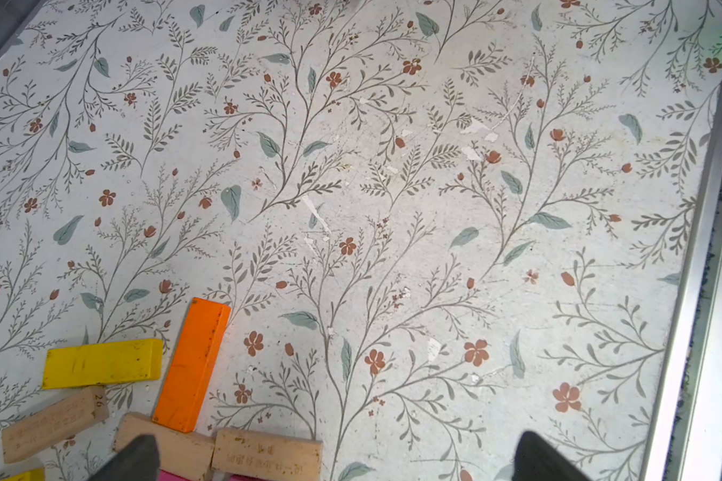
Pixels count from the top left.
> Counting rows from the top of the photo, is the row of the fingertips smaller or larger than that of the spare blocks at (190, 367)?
larger
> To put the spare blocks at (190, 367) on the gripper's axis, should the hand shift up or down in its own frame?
down
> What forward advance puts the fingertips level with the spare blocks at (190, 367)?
roughly 0.14 meters
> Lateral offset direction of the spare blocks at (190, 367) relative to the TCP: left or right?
left
